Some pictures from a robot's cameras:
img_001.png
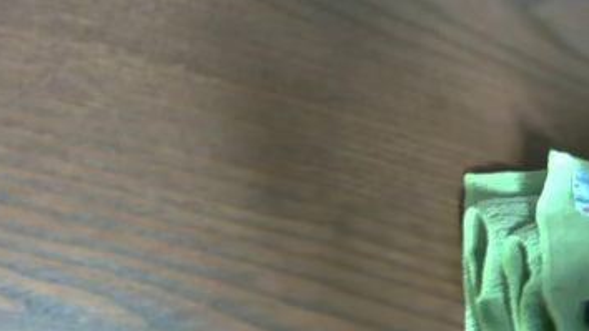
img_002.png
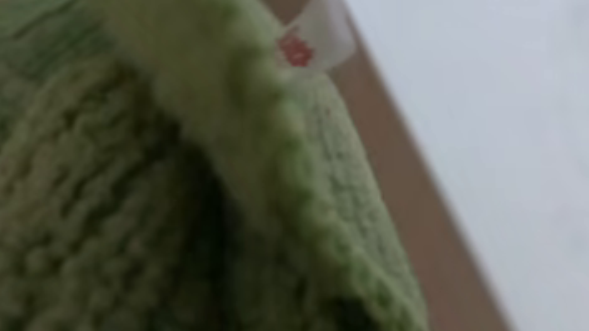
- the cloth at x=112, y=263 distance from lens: 6.3 cm
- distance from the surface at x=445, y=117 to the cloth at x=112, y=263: 26.1 cm
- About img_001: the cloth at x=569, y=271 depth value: 30.9 cm
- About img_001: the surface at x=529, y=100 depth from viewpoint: 36.6 cm
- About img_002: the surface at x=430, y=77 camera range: 28.7 cm
